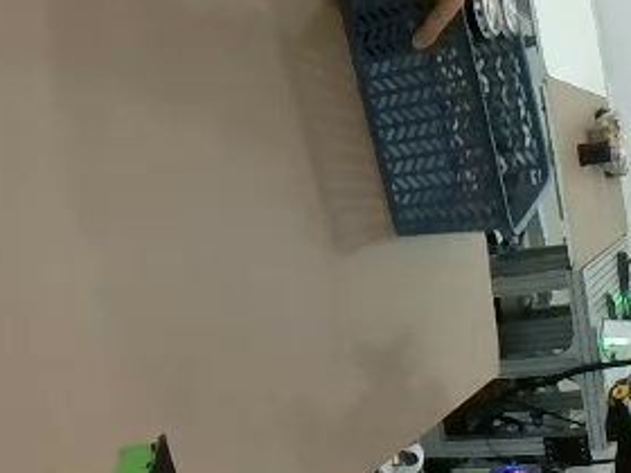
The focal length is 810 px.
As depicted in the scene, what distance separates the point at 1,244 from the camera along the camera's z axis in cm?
41.1

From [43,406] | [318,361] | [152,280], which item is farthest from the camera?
[318,361]

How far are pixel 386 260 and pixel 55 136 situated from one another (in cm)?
44.4

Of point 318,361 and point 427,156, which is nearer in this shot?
point 318,361

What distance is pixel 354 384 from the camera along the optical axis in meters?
0.740

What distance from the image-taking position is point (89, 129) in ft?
1.570

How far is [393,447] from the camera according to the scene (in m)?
0.794

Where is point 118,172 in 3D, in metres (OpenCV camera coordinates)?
(-0.124, -0.040, 0.499)

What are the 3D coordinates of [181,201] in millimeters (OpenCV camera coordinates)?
(-92, -23, 549)

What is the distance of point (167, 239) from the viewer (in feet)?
1.748

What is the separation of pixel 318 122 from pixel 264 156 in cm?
10.4

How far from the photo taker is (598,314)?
8.285ft

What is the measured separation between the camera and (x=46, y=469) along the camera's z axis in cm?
41.7

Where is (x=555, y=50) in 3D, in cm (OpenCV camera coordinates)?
(78.8, -61.5, 255.8)

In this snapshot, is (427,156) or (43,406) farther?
(427,156)

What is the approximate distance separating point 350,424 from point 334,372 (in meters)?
0.053

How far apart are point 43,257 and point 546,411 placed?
270.7 cm

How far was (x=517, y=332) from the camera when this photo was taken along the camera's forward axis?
9.468 feet

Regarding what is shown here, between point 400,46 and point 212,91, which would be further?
point 400,46

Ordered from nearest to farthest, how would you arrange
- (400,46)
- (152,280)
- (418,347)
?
(152,280) → (400,46) → (418,347)

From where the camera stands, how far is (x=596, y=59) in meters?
3.216

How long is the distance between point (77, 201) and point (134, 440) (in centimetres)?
14.8

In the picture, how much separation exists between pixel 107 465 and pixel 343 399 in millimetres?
297
